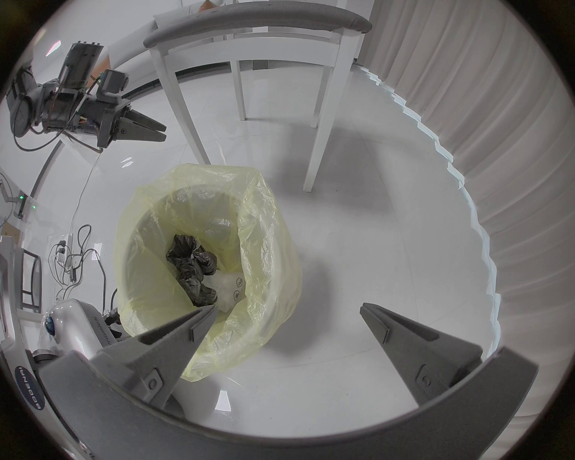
Q1. the spot at pixel (242,161) vs the spot at pixel (265,231), which is further away
A1. The spot at pixel (242,161), by depth.

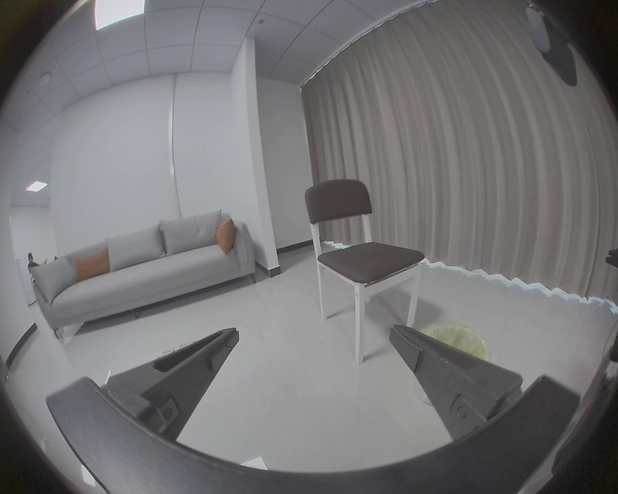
Q2. the spot at pixel (444,266) vs the spot at pixel (185,151), which is further away
A2. The spot at pixel (185,151), by depth.

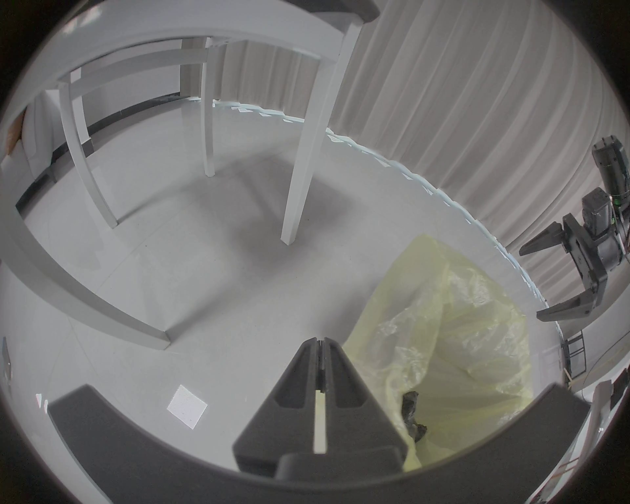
Q3. the spot at pixel (215,261) vs the spot at pixel (312,196), which is further away
A3. The spot at pixel (312,196), by depth.

